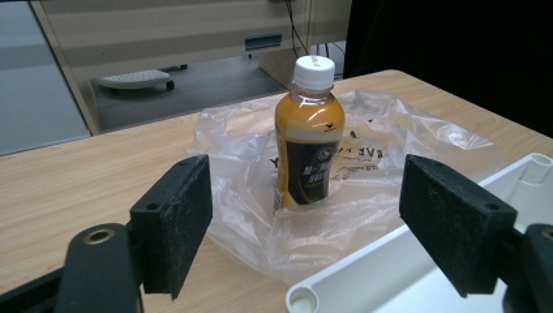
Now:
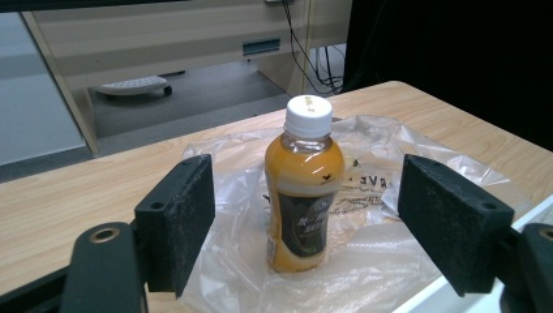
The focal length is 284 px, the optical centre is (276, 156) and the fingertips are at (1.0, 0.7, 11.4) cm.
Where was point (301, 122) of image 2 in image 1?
[307, 75]
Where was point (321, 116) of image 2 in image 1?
[325, 69]
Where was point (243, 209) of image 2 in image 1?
[254, 160]
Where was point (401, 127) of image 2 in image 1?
[396, 100]
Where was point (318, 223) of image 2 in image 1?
[321, 174]
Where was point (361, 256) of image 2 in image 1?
[358, 190]
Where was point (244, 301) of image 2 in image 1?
[258, 228]
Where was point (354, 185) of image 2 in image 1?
[352, 156]
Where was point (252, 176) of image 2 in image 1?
[261, 139]
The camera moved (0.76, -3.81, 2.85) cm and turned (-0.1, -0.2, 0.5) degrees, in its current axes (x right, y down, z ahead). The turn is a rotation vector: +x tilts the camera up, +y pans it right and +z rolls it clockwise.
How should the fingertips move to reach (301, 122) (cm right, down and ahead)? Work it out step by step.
In image 1: (307, 75)
Lens distortion: small
With the camera's turn undone = (307, 75) rotated by (0.1, 0.2, -0.5) degrees = (307, 74)
Shift in y = 74 - 122 = -48 px
Pixels from centre = 74 - 156 = -82 px
Depth = (focal length * move down - pixels from centre * move ahead) / shift = (284 * (-3.81) - (-82) * 2.85) / (-48) = (-1082.04 - (-233.7)) / (-48) = -848.34 / (-48) = 17.7 cm
Right of the camera = (x - centre x) * depth / focal length = (301 - 276) * 17.7 / 284 = 1.6 cm
Down from the camera = (y - centre y) * depth / focal length = (122 - 156) * 17.7 / 284 = -2.1 cm
Offset = (right, down, depth) - fingertips = (1.6, -2.1, 17.7) - (1.0, 0.7, 11.4) = (0.6, -2.8, 6.3) cm
Is that point where the fingertips would close? no
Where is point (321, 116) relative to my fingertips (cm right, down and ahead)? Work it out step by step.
In image 1: (325, 69)
Lens distortion: small
With the camera's turn undone = (325, 69) rotated by (0.1, 0.2, -0.5) degrees = (325, 68)
Shift in y = 68 - 116 = -48 px
Pixels from centre = 68 - 156 = -88 px
Depth = (focal length * move down - pixels from centre * move ahead) / shift = (284 * (-3.81) - (-88) * 2.85) / (-48) = (-1082.04 - (-250.8)) / (-48) = -831.24 / (-48) = 17.3 cm
Right of the camera = (x - centre x) * depth / focal length = (321 - 276) * 17.3 / 284 = 2.7 cm
Down from the camera = (y - centre y) * depth / focal length = (116 - 156) * 17.3 / 284 = -2.4 cm
Offset = (right, down, depth) - fingertips = (2.7, -2.4, 17.3) - (1.0, 0.7, 11.4) = (1.7, -3.1, 5.9) cm
Is that point where the fingertips would close? no
